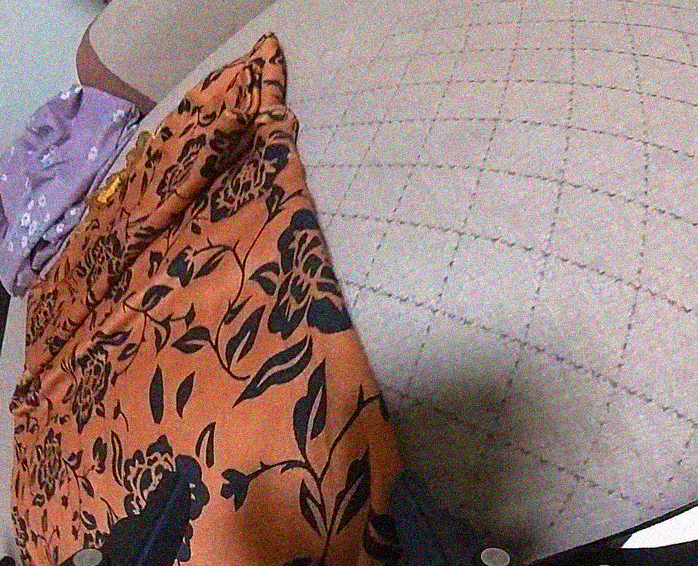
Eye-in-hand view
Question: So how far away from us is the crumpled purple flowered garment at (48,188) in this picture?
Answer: 0.561 m

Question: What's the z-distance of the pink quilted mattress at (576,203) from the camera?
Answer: 0.134 m

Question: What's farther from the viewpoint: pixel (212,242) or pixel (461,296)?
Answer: pixel (212,242)

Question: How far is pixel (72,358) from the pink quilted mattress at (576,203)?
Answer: 0.380 m

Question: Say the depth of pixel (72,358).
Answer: 0.297 m

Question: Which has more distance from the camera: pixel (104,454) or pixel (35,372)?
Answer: pixel (35,372)

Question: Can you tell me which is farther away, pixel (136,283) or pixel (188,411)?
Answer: pixel (136,283)

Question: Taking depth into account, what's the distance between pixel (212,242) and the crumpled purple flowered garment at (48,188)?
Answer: 0.569 m

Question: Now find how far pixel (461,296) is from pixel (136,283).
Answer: 0.267 m

